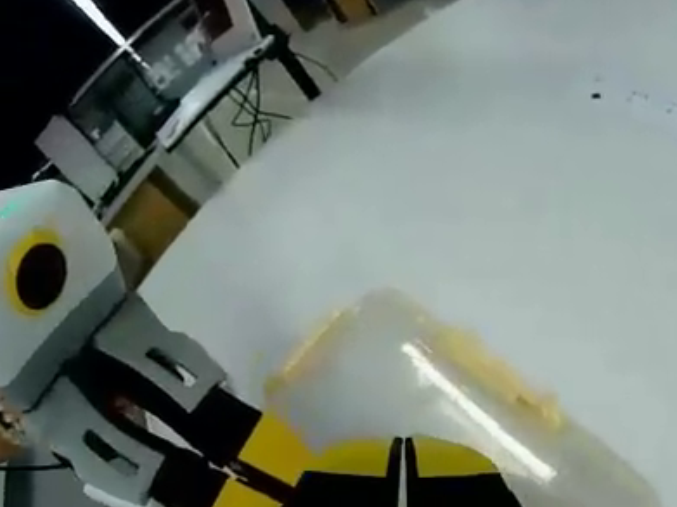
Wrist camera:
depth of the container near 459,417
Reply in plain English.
The camera is separated from the container near 459,417 by 7.5 inches.
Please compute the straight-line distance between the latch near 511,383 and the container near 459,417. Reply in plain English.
The Euclidean distance from the latch near 511,383 to the container near 459,417 measures 1.4 inches.
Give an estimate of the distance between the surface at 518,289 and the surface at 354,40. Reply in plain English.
A string stretched from the surface at 518,289 to the surface at 354,40 would measure 179.2 inches.
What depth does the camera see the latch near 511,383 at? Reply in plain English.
The estimated depth of the latch near 511,383 from the camera is 7.2 inches.
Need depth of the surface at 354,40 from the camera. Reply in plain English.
Measured from the camera, the surface at 354,40 is 155.1 inches away.
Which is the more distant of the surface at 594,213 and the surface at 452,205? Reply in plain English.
From the camera's viewpoint, the farther of the surface at 594,213 and the surface at 452,205 is the surface at 452,205.
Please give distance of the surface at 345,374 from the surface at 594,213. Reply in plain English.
Straight-line distance, the surface at 345,374 to the surface at 594,213: 8.5 inches.
